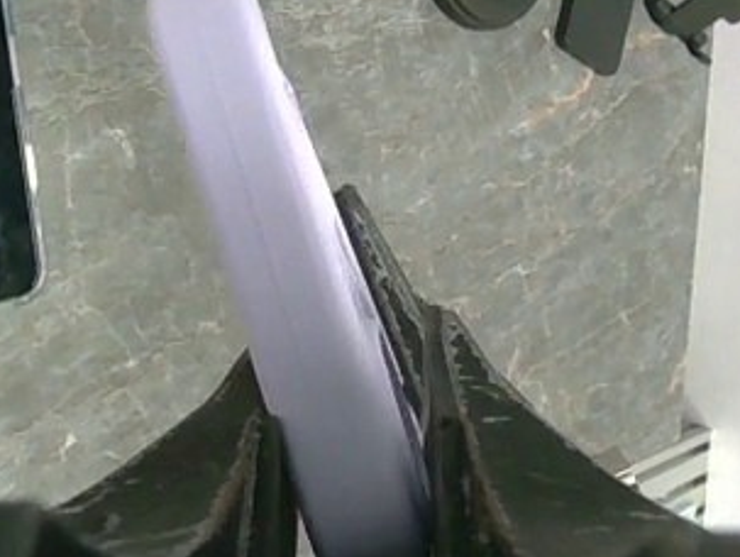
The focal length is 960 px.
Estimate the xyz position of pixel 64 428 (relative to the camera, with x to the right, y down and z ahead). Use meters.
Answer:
(-0.129, 0.063, 0.409)

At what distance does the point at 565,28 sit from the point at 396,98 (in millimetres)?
157

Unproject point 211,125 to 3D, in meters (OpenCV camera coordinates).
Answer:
(-0.017, -0.017, 0.104)

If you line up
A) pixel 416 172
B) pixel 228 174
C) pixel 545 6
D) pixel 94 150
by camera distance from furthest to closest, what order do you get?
pixel 545 6 → pixel 416 172 → pixel 94 150 → pixel 228 174

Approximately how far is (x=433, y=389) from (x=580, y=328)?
592mm

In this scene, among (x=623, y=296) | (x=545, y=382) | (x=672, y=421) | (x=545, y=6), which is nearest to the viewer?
(x=545, y=6)

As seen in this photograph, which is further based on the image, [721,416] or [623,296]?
[721,416]

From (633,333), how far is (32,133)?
1.654 feet

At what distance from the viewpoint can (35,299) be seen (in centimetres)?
39.0

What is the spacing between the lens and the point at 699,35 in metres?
0.60

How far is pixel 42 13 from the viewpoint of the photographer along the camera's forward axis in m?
0.37

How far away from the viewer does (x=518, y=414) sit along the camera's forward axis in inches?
3.99

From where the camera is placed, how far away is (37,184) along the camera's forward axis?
382 millimetres

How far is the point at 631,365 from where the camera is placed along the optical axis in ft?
2.45

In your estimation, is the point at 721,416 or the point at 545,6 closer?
the point at 545,6

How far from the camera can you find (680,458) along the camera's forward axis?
0.83m

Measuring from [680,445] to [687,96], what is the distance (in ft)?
0.97

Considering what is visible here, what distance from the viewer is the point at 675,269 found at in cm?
77.4

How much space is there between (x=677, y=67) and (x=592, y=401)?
10.42 inches

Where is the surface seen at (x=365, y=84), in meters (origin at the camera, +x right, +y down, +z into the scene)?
(-0.002, -0.102, 0.499)

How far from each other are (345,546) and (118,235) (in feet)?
1.08

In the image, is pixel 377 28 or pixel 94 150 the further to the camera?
pixel 377 28

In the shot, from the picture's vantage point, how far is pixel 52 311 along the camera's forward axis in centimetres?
39.6
